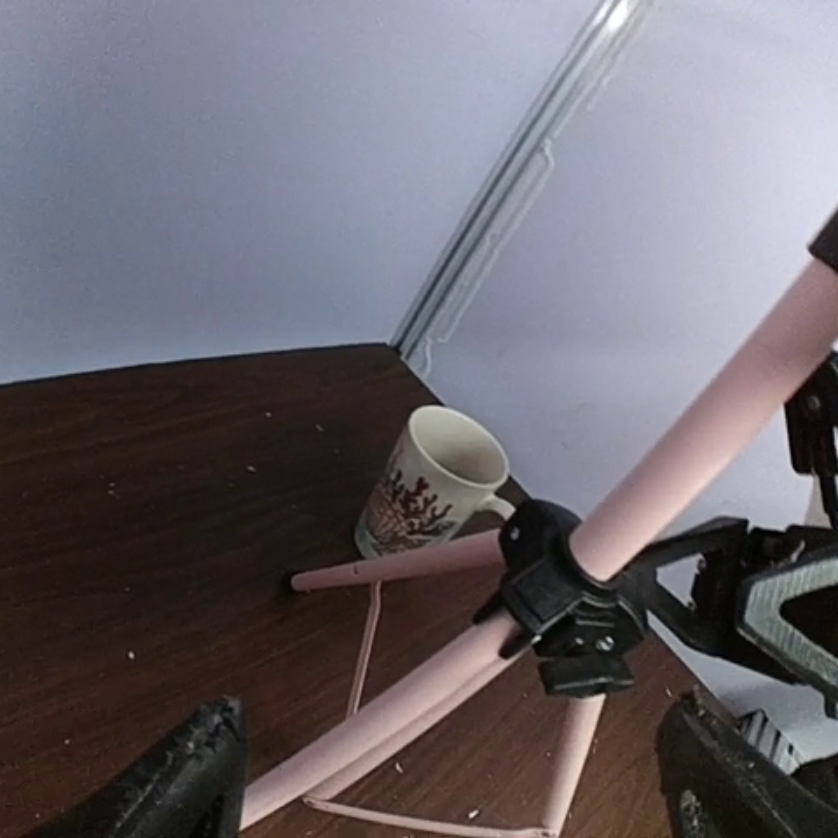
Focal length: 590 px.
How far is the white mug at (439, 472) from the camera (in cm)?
49.4
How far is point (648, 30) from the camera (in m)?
0.590
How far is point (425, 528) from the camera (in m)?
0.478
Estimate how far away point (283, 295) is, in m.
0.640
